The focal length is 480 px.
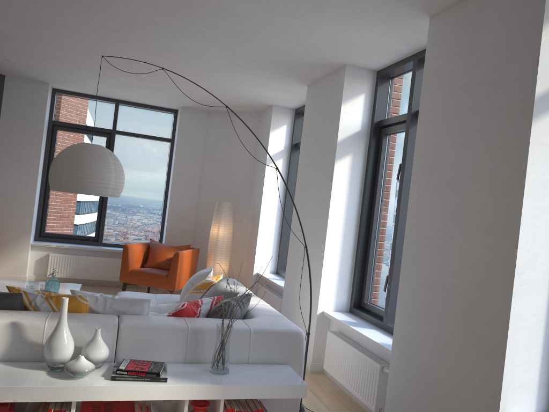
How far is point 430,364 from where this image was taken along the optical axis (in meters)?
2.94

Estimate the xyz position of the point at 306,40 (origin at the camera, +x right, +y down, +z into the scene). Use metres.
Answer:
(0.28, -1.43, 4.10)

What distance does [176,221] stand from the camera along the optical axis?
25.4 feet

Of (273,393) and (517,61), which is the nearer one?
(517,61)

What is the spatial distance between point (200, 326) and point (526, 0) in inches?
105

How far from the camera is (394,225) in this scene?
4.11 m

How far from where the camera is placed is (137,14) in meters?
3.96

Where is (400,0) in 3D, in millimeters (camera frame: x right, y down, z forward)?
(839, -1366, 3159)

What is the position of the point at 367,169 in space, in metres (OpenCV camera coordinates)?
(0.91, -0.36, 4.67)

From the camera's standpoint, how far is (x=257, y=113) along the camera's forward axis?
24.4ft

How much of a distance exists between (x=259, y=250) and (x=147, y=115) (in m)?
3.14

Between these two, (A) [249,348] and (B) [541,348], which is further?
(A) [249,348]

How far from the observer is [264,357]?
3146 millimetres

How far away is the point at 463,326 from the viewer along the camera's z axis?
271 centimetres

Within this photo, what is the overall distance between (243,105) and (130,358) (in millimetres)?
4830

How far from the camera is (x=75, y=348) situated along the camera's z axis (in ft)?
9.13

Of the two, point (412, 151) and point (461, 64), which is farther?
point (412, 151)

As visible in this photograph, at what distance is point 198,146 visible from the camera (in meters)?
7.82

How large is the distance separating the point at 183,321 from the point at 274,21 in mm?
2388

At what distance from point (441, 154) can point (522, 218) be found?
787mm

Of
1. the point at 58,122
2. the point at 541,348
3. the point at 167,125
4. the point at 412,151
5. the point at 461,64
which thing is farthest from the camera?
the point at 167,125

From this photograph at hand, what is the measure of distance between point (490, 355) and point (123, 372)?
197 cm

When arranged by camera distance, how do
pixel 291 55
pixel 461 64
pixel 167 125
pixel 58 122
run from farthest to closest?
pixel 167 125 → pixel 58 122 → pixel 291 55 → pixel 461 64
